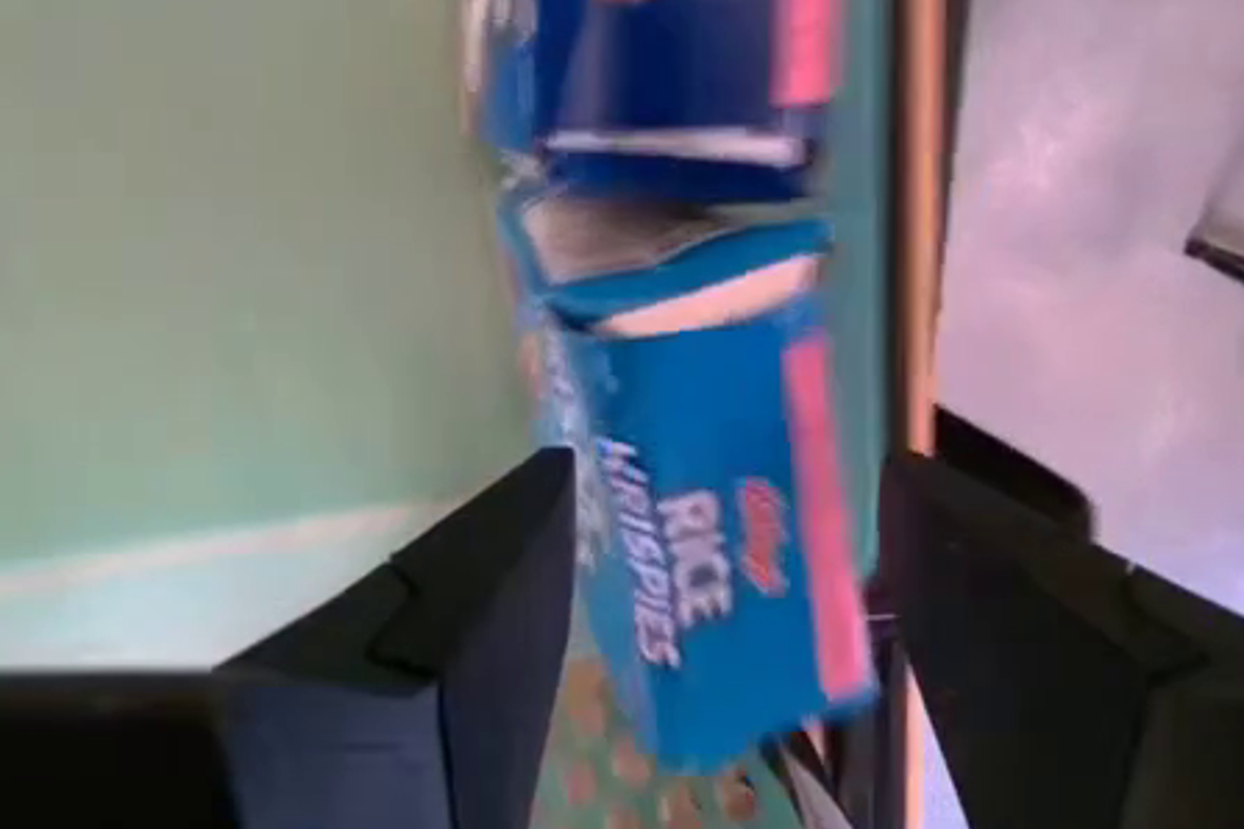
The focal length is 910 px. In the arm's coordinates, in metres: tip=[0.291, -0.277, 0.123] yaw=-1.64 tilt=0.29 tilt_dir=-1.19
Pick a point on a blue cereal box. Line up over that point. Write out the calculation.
Blue cereal box: at (686, 510)
Where the gripper would land: (706, 452)
Offset right in the picture ≈ -0.002 m
Offset up in the picture ≈ -0.009 m
Picture right, in the arm's axes = (cos(yaw), sin(yaw)) = (cos(-1.64), sin(-1.64)) = (-0.069, -0.998)
Picture up, in the arm's axes = (-sin(yaw), cos(yaw)) = (0.998, -0.069)
Move = offset right × picture right + offset up × picture up = -0.002 × (-0.069, -0.998) + (-0.009) × (0.998, -0.069) = (-0.009, 0.003) m
Goal = tip + move = (0.291, -0.277) + (-0.009, 0.003) = (0.282, -0.274) m
Length of the move = √((-0.009)² + 0.003²) = 0.009 m
Already lined up (within 0.02 m)? 0.009 < 0.02, so yes
